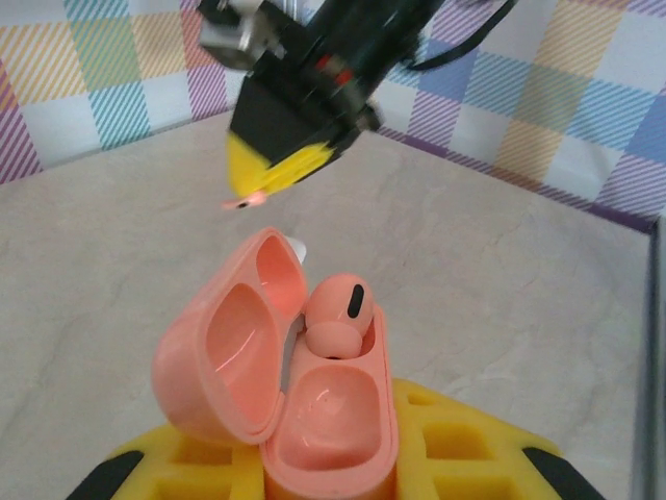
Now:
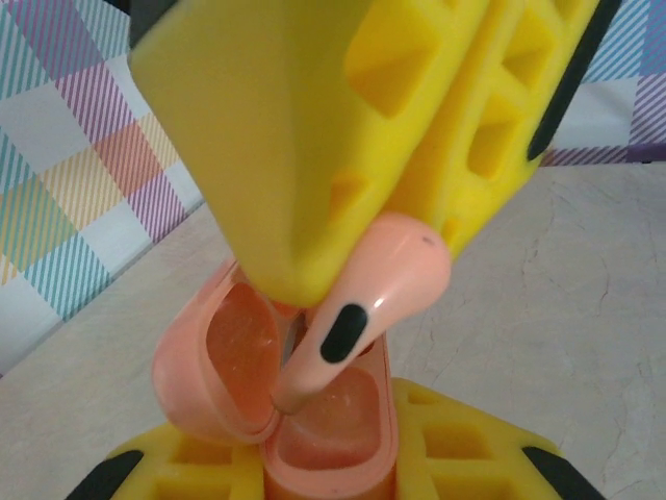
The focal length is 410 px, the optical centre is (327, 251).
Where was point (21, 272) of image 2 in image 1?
[87, 92]
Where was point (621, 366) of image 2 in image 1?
[521, 323]
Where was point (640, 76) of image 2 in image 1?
[624, 152]
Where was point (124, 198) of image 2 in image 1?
[185, 69]
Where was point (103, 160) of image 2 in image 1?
[183, 29]
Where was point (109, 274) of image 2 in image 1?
[150, 128]
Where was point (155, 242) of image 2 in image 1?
[194, 119]
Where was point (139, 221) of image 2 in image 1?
[189, 96]
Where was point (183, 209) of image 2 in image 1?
[225, 103]
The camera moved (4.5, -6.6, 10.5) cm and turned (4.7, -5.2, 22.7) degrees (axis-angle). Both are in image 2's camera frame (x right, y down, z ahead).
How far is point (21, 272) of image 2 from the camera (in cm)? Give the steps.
Same point in image 1: (87, 92)
Lens distortion: small
Without the rotation = (87, 92) rotated by (-4.7, 5.2, -22.7) degrees = (105, 225)
Parallax in x = 105 - 21 = 84 px
Pixels from centre = 105 - 327 = -222 px
Depth = (focal length * move right - pixels from centre * move ahead) / parallax = (410 * 4.5 - (-222) * 10.5) / 84 = (1845 - (-2331)) / 84 = 4176 / 84 = 49.7 cm
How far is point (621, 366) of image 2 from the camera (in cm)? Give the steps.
Same point in image 1: (521, 323)
Lens distortion: small
Without the rotation = (521, 323) rotated by (-4.7, 5.2, -22.7) degrees = (591, 268)
Parallax in y = 268 - 366 = -98 px
Pixels from centre = 268 - 251 = 17 px
Depth = (focal length * move down - pixels from centre * move ahead) / parallax = (410 * (-6.6) - 17 * 10.5) / (-98) = (-2706 - 178.5) / (-98) = -2884.5 / (-98) = 29.4 cm
